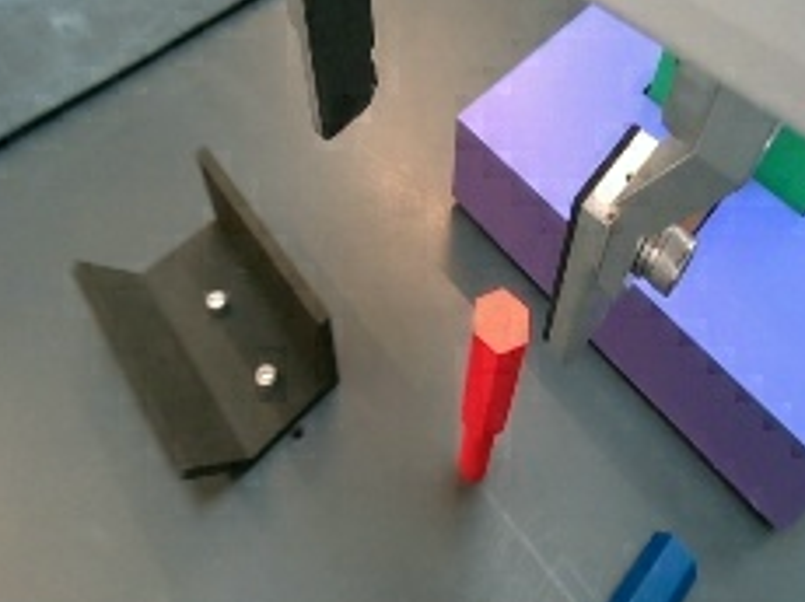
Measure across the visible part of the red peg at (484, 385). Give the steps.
True size ≈ 1.8 cm
Opposite edges: (468, 384), (514, 389)
Size in pixels = sqrt((514 - 468)^2 + (389 - 384)^2) = 46 px
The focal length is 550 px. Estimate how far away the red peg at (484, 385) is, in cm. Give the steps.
Distance = focal length * true size / size in pixels = 550 * 1.8 / 46 = 21.5 cm
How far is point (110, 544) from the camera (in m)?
0.263
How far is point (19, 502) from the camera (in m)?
0.272
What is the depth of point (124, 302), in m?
0.292
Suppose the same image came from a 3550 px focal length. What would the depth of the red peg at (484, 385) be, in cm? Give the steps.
Distance = focal length * true size / size in pixels = 3550 * 1.8 / 46 = 138.9 cm
